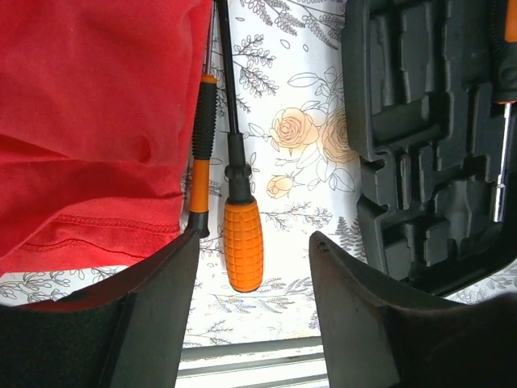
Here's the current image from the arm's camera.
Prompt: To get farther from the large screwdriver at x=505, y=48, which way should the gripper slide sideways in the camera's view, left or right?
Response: left

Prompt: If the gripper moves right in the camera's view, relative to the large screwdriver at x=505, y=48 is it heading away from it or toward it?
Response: toward it

